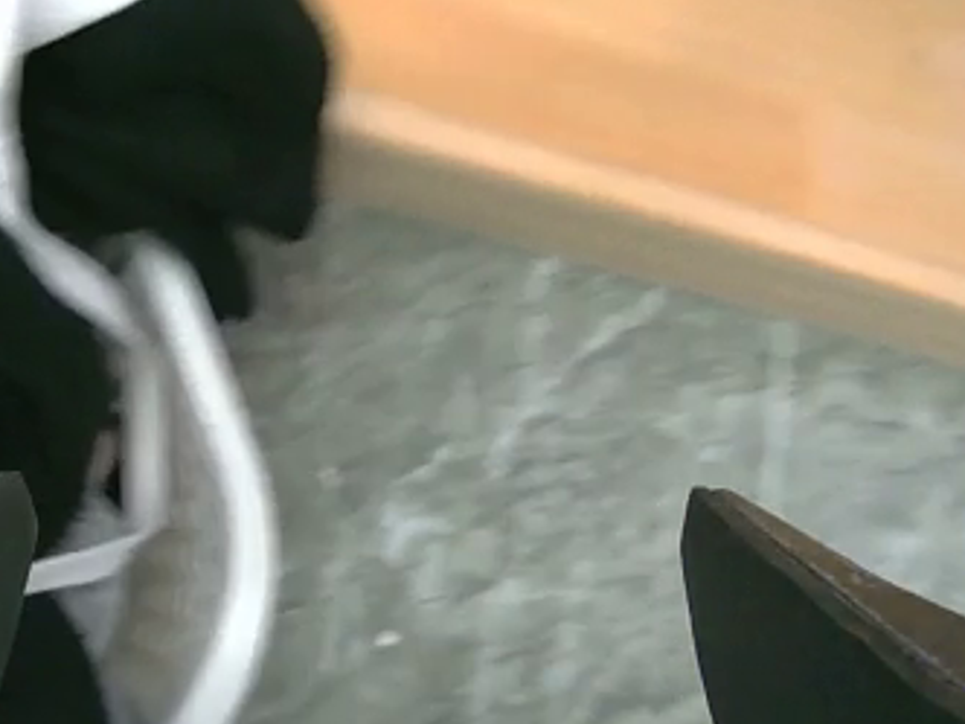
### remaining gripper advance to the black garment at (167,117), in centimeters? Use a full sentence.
The black garment at (167,117) lies ahead of the gripper tips, along the gripper axis, by 13.2 cm.

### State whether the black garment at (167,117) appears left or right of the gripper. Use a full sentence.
With respect to the fingers, the black garment at (167,117) is located on the left.

